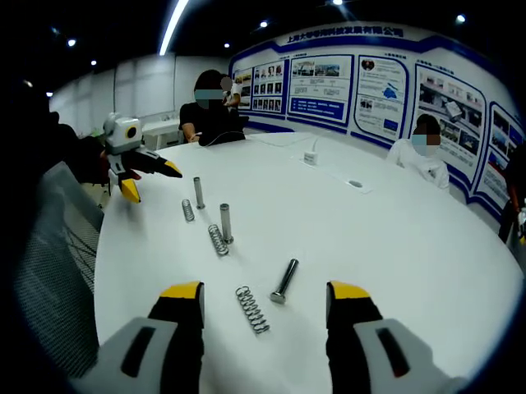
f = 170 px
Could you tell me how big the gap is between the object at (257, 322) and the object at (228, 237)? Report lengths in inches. 2.8 inches.
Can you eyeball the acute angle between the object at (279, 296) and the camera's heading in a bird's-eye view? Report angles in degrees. 20 degrees.
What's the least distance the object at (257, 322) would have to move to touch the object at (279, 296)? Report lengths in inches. 0.6 inches.
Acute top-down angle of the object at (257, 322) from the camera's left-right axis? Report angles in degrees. 65 degrees.
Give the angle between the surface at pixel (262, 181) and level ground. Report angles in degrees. 0 degrees.
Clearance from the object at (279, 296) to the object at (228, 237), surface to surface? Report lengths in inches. 3.3 inches.
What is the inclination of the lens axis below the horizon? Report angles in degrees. 30 degrees.
